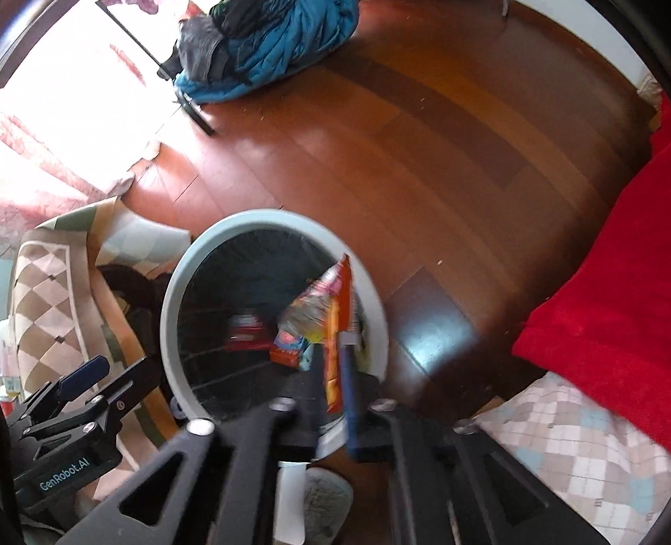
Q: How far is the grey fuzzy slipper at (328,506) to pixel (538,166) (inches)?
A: about 32.6 in
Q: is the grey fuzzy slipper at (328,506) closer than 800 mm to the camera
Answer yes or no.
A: yes
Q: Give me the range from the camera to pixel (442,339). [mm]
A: about 428 mm
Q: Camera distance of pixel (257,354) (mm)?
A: about 398 mm
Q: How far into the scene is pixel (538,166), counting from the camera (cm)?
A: about 42.5 cm
